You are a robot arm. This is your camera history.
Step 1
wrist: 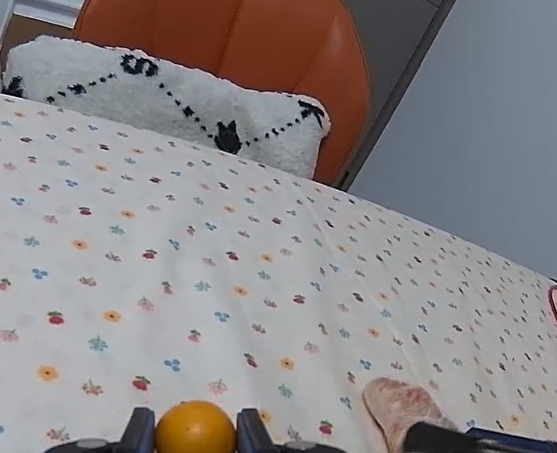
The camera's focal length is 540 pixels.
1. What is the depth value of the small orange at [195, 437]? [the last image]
0.134 metres
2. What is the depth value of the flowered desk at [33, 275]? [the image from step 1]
0.218 metres
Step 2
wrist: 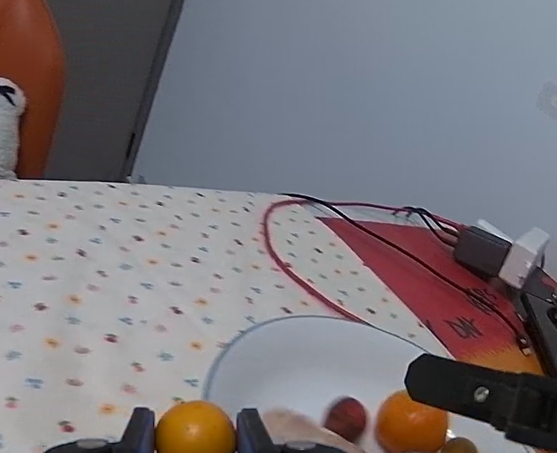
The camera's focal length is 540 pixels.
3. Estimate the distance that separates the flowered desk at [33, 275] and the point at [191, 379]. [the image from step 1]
0.084 metres
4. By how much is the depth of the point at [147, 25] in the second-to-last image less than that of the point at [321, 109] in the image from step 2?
0.555 metres
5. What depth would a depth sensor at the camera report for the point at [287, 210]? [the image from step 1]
0.393 metres
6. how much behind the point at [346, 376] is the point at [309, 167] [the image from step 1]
0.545 metres
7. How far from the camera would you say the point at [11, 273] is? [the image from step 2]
0.302 metres
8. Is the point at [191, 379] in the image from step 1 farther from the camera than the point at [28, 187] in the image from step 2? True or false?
False
